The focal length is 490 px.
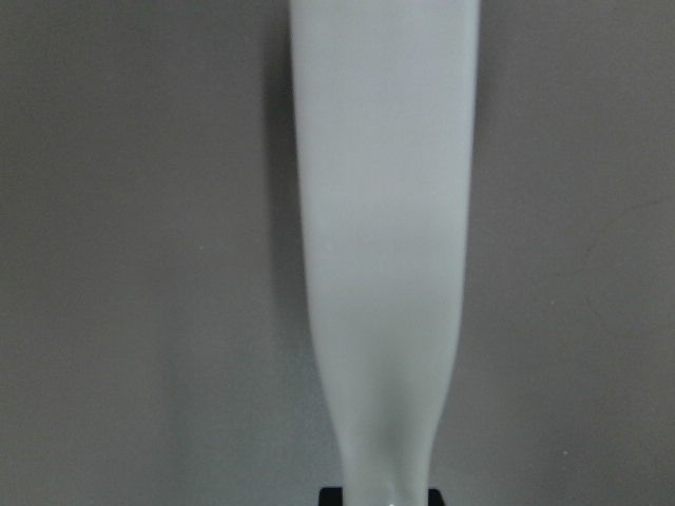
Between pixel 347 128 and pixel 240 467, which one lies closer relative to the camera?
pixel 347 128

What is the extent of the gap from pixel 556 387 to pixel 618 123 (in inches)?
5.09

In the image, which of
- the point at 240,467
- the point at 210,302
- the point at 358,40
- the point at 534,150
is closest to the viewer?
the point at 358,40

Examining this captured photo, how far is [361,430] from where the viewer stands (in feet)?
0.650

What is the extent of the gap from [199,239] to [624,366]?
0.212m

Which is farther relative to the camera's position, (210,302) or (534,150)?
(210,302)

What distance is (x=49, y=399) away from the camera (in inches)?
9.57

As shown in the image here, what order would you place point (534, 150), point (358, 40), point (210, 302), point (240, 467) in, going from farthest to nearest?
point (240, 467)
point (210, 302)
point (534, 150)
point (358, 40)

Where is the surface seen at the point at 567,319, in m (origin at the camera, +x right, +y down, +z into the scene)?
(0.107, 0.032, 0.229)

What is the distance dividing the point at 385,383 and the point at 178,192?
0.117 m

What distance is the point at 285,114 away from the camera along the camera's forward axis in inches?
7.49

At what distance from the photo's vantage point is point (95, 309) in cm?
22.3

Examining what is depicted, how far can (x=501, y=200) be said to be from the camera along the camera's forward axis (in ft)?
0.673

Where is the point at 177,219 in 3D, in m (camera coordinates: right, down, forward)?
(-0.068, -0.013, 0.207)

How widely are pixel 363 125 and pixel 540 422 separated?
0.593 feet

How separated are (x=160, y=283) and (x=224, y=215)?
0.044 metres

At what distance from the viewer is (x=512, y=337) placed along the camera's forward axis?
9.14 inches

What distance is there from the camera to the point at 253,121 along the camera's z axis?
0.627ft

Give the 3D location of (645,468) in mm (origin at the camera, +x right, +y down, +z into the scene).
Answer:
(169, 120, 267)

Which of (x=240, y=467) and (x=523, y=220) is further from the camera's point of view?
(x=240, y=467)

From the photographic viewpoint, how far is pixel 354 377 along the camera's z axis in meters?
0.201

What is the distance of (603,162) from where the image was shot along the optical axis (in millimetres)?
199

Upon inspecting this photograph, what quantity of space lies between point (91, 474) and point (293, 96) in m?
0.227
